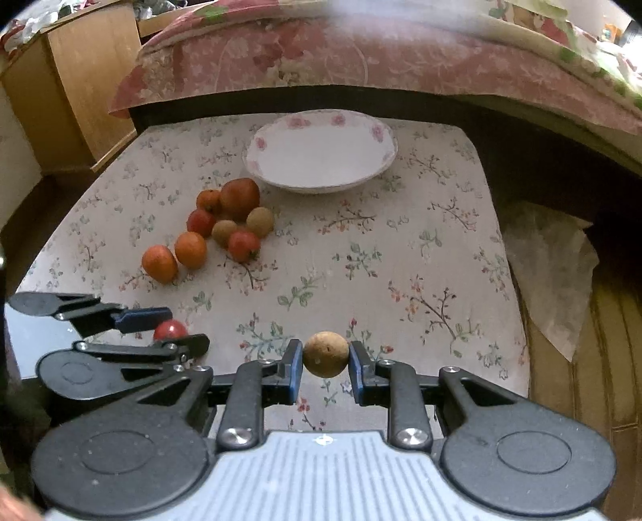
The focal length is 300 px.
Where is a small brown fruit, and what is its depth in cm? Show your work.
Pixel: (326, 351)
Endpoints: (326, 331), (326, 378)
Span in the image = 378 - 331 = 47 px
Physical span ≈ 2.3 cm
Depth = focal length · physical span / span in the image = 300 · 2.3 / 47 = 14.7 cm
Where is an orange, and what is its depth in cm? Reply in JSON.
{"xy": [190, 248], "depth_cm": 25.5}
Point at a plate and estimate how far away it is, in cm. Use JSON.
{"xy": [328, 150], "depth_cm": 35.7}
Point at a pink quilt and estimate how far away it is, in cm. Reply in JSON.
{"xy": [204, 53], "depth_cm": 37.3}
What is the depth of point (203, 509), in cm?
3.5
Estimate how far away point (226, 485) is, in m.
0.041
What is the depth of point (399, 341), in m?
0.221
